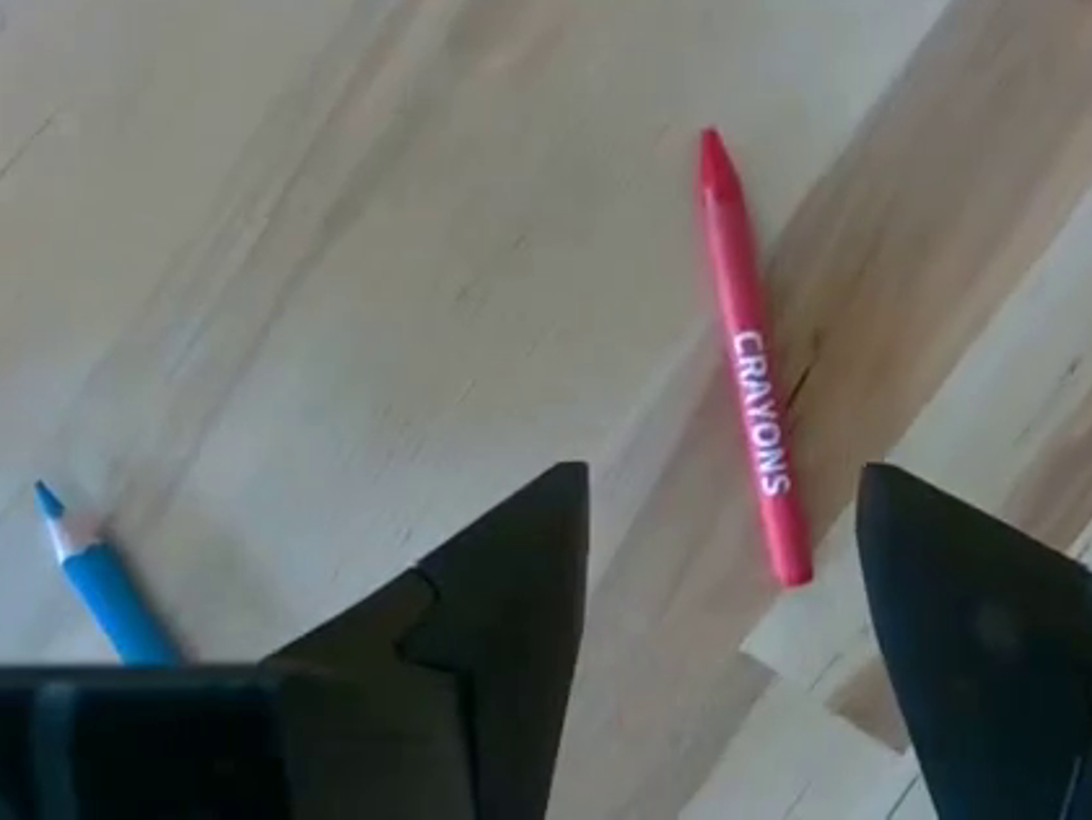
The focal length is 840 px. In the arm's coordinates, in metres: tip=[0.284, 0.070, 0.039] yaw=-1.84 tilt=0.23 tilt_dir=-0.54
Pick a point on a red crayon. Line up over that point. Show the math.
Red crayon: at (722, 206)
Where the gripper would land: (697, 425)
Offset right in the picture ~ 0.003 m
Offset up in the picture ~ 0.041 m
Picture right, in the arm's axes = (cos(yaw), sin(yaw)) = (cos(-1.84), sin(-1.84)) = (-0.266, -0.964)
Picture up, in the arm's axes = (-sin(yaw), cos(yaw)) = (0.964, -0.266)
Move = offset right * picture right + offset up * picture up = 0.003 * (-0.266, -0.964) + 0.041 * (0.964, -0.266) = (0.039, -0.014) m
Target = tip + move = (0.284, 0.070) + (0.039, -0.014) = (0.323, 0.056) m
Length of the move = sqrt(0.039**2 + (-0.014)**2) = 0.041 m
Lined up already (within 0.02 m)? 0.041 >= 0.02, so no
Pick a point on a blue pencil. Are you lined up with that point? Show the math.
Blue pencil: at (94, 569)
Where the gripper would land: (697, 425)
Offset right in the picture ~ -0.114 m
Offset up in the picture ~ -0.026 m
Picture right, in the arm's axes = (cos(yaw), sin(yaw)) = (cos(-1.84), sin(-1.84)) = (-0.266, -0.964)
Picture up, in the arm's axes = (-sin(yaw), cos(yaw)) = (0.964, -0.266)
Move = offset right * picture right + offset up * picture up = -0.114 * (-0.266, -0.964) + (-0.026) * (0.964, -0.266) = (0.005, 0.117) m
Target = tip + move = (0.284, 0.070) + (0.005, 0.117) = (0.289, 0.187) m
Length of the move = sqrt(0.005**2 + 0.117**2) = 0.117 m
Lined up (within 0.02 m)? 0.117 >= 0.02, so no
